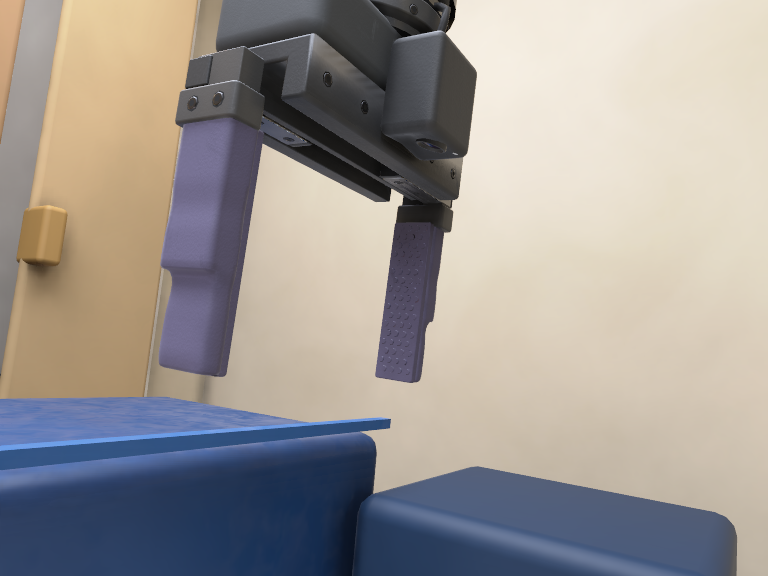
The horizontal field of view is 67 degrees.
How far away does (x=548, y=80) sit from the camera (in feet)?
3.547

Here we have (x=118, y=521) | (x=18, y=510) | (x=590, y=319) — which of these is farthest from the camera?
(x=590, y=319)

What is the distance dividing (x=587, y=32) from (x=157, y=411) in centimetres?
96.6

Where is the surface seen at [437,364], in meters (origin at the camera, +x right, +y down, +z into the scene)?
(0.103, 0.148, 1.117)

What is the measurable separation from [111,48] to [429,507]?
100.4 cm

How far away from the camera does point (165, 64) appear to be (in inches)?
46.92

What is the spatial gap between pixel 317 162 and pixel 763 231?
2.837ft

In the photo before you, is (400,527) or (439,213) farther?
(400,527)

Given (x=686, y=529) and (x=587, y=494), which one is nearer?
(x=686, y=529)

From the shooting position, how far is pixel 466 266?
1.115m

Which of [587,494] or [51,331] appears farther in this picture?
[51,331]

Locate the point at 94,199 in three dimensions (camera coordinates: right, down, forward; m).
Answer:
(-0.535, -0.164, 1.068)

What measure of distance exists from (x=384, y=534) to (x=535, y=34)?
36.94 inches

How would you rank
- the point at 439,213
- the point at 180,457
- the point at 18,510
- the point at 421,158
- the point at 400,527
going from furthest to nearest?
the point at 400,527 > the point at 180,457 > the point at 18,510 > the point at 439,213 > the point at 421,158

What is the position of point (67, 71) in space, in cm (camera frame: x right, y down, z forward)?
(-56.0, -38.3, 102.3)

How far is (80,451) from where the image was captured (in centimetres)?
39.9

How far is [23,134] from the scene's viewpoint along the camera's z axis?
3.536 feet

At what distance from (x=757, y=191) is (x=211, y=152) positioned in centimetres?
94.4

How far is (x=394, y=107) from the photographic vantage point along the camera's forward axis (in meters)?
0.202

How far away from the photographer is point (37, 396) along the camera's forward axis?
0.987 meters

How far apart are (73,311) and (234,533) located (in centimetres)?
67.3

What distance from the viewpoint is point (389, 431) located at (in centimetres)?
115.2

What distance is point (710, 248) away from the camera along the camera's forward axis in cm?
89.7
